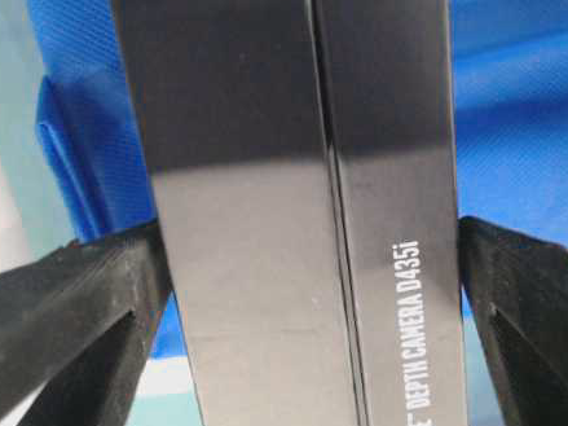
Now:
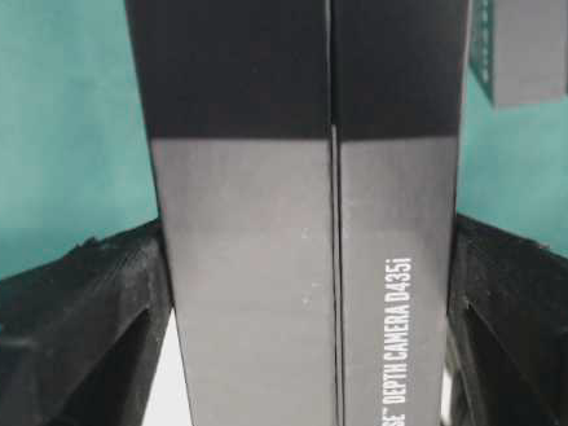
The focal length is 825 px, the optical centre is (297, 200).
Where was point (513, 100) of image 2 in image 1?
out of view
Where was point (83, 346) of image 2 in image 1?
on the gripper
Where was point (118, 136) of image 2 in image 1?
out of view
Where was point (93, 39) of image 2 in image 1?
out of view
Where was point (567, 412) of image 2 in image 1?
on the gripper
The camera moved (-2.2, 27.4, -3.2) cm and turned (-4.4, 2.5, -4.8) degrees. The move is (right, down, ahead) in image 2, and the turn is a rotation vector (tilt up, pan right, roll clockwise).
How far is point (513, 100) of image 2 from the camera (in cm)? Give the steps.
Match in image 1: out of view, so can't triangulate
Estimated depth ≈ 36.4 cm
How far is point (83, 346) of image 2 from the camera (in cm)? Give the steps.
Match in image 1: it moves with the camera, so can't triangulate
Estimated depth ≈ 11.8 cm
